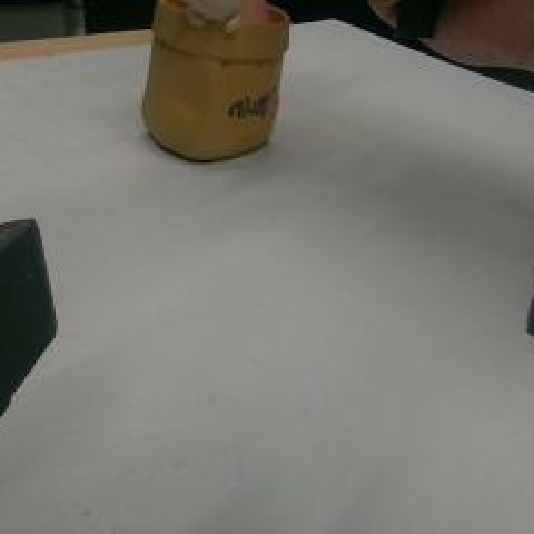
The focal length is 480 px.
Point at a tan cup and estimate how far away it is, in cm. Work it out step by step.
Position in the image: (214, 76)
Edges: (148, 72), (278, 88)
Apparent size = sqrt((278 - 148)**2 + (88 - 72)**2) = 131 px
Real size ~ 7.6 cm
Distance = focal length * real size / apparent size = 480 * 7.6 / 131 = 27.8 cm
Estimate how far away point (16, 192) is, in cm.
23.6
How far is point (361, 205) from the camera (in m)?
0.279
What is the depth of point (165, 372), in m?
0.168
